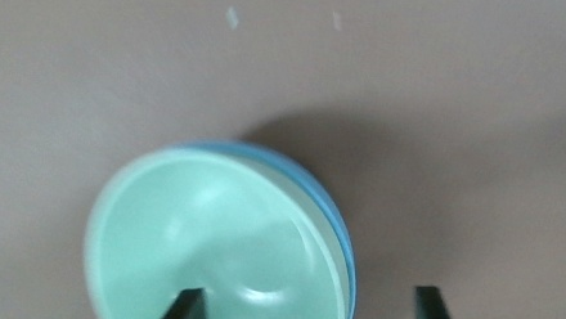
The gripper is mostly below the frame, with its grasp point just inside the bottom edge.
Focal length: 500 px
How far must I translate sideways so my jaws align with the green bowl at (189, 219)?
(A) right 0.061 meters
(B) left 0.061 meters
(B)
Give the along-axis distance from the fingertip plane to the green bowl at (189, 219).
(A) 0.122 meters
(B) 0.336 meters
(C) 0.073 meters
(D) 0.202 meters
(C)
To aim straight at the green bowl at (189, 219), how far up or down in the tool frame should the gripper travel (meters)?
up 0.007 meters
